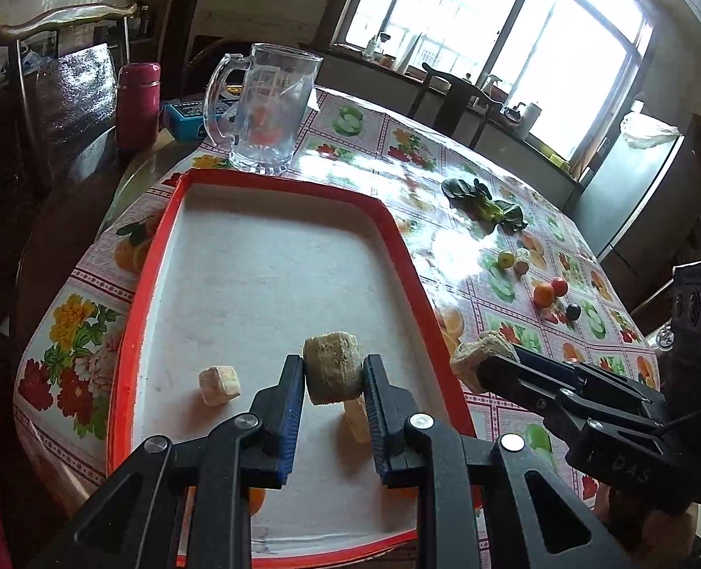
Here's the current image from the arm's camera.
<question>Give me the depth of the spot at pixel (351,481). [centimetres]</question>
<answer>15.1 centimetres.</answer>
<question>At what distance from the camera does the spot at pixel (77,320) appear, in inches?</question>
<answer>5.7 inches.</answer>
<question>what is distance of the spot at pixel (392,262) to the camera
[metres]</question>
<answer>0.285 metres.</answer>
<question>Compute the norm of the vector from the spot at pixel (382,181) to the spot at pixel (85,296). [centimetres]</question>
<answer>38.9 centimetres.</answer>
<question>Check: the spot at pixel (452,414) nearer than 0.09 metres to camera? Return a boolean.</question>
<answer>False</answer>
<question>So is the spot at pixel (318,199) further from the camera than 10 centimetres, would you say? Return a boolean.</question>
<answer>True</answer>
